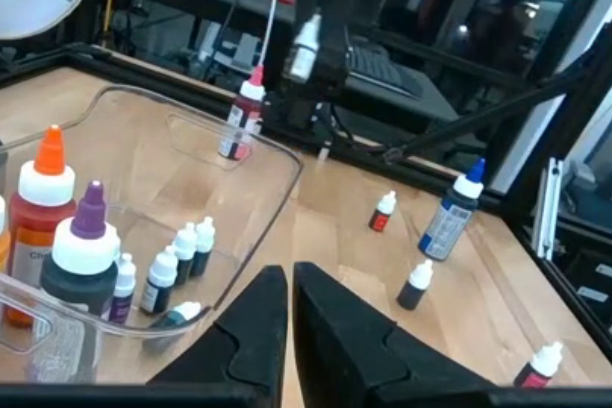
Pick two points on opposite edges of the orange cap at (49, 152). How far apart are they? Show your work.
Actual size ≈ 2.4 cm
Opposite edges: (49, 128), (49, 175)
Size in pixels = 175 - 128 = 47 px
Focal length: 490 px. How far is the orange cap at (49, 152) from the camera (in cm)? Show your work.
Distance from the camera = focal length × actual size / size in pixels = 490 × 2.4 / 47 = 25.0 cm
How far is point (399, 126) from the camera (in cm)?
92.9
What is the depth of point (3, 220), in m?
0.226
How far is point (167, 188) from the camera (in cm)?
50.6
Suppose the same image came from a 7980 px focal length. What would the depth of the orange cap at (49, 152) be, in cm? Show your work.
Distance from the camera = focal length × actual size / size in pixels = 7980 × 2.4 / 47 = 407.5 cm
